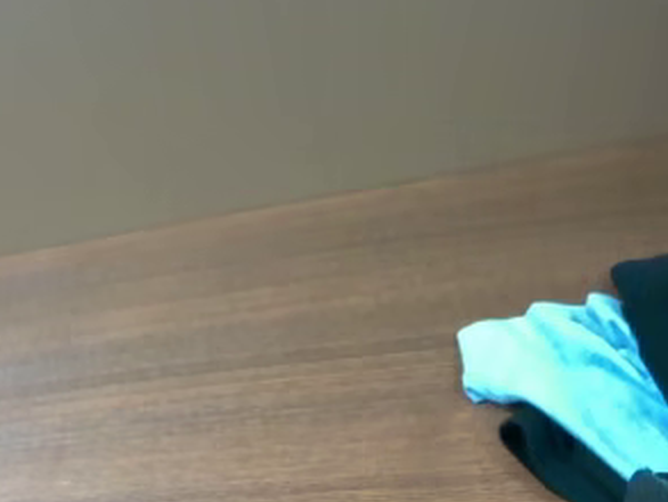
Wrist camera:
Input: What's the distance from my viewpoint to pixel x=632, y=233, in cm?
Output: 47.8 centimetres
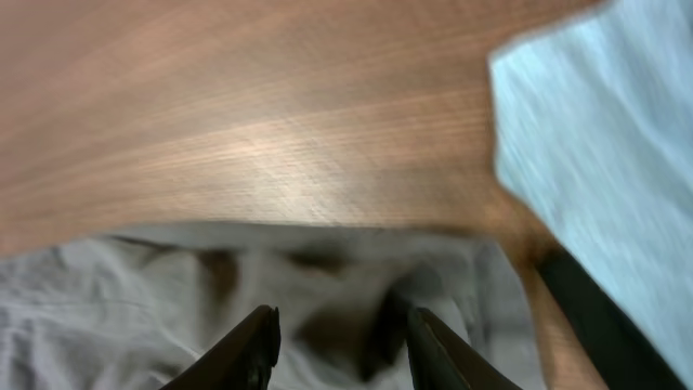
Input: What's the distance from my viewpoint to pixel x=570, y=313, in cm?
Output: 13.1 centimetres
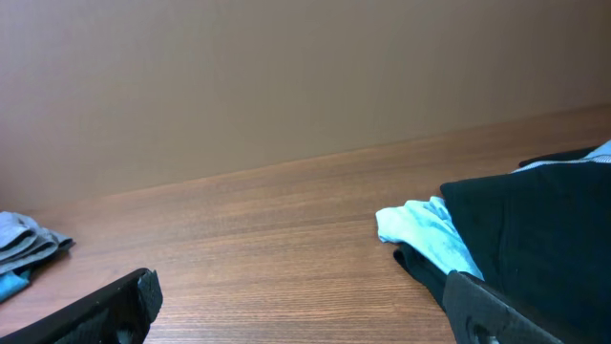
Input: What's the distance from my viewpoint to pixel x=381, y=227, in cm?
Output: 38.3 centimetres
